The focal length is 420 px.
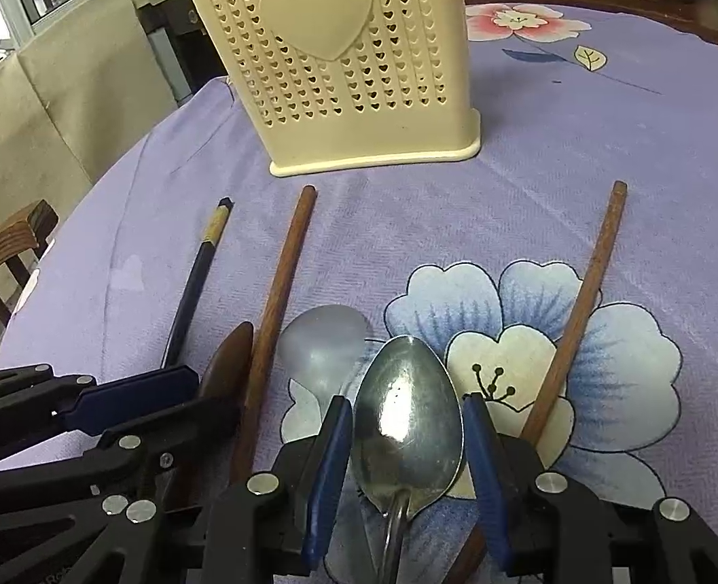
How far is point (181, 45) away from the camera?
80.1 centimetres

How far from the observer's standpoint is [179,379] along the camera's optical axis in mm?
150

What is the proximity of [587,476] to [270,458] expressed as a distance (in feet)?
0.347

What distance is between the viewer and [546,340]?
0.137 m

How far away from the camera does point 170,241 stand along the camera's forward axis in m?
0.247

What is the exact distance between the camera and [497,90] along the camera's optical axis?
26.6 centimetres

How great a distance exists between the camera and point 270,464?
13.6 centimetres

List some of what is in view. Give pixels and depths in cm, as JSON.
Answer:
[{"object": "metal spoon", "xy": [409, 418], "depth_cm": 11.7}, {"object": "cream holder", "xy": [335, 58], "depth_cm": 18.6}]

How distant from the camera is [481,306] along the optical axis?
0.155 m

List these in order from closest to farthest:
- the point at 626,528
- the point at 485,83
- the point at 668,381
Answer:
the point at 626,528, the point at 668,381, the point at 485,83

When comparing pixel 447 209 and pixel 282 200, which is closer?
pixel 447 209

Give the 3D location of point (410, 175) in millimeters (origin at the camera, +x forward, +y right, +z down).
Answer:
(220, 27, -63)

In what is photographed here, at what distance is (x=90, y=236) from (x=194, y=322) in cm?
19.3

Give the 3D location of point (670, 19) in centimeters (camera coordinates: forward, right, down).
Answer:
(36.1, 41.5, -38.8)

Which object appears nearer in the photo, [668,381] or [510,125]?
[668,381]

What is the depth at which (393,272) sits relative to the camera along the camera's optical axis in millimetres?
178

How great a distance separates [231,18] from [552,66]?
250 millimetres

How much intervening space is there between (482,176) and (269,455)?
167 mm
